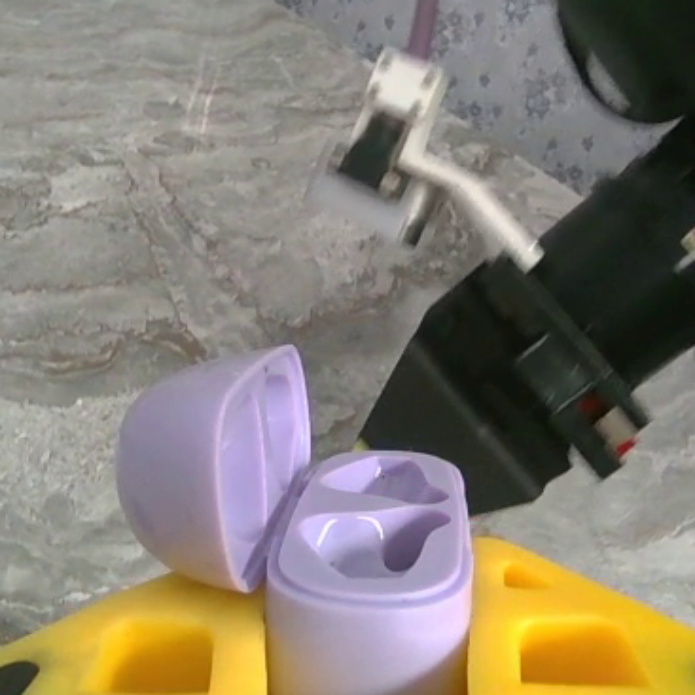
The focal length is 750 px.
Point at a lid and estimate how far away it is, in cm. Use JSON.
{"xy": [214, 442], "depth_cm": 6.4}
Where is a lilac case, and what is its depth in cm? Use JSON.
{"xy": [356, 536], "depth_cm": 7.4}
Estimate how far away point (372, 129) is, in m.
0.216
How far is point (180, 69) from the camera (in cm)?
54.3
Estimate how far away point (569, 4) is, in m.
0.182
